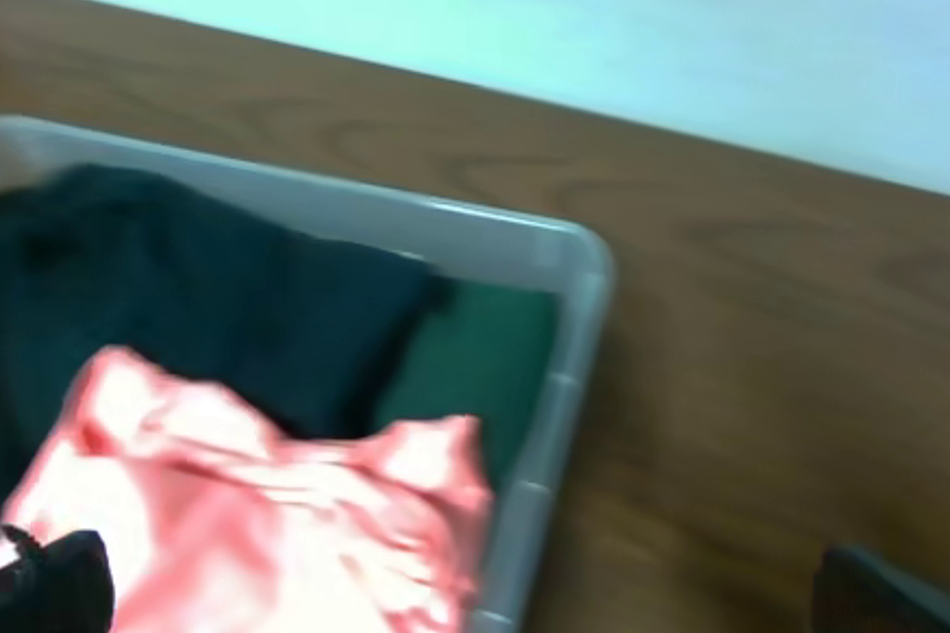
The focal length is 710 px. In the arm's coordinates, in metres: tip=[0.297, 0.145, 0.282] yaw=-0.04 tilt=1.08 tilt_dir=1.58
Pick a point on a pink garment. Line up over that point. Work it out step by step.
Pink garment: pixel (257, 547)
Spot straight below the gripper: below the picture
Gap right in the picture ~ -0.090 m
Gap up in the picture ~ 0.065 m
Picture right, in the arm's axes = (cos(yaw), sin(yaw)) = (cos(-0.04), sin(-0.04)) = (0.999, -0.040)
Picture up, in the arm's axes = (-sin(yaw), cos(yaw)) = (0.040, 0.999)
Move = gap right * picture right + gap up * picture up = -0.090 * (0.999, -0.040) + 0.065 * (0.040, 0.999) = (-0.087, 0.069) m
Goal = tip + move = (0.297, 0.145) + (-0.087, 0.069) = (0.210, 0.214) m
Length of the move = sqrt((-0.087)**2 + 0.069**2) = 0.111 m
Lined up before moving (within 0.02 m)? 0.111 >= 0.02, so no
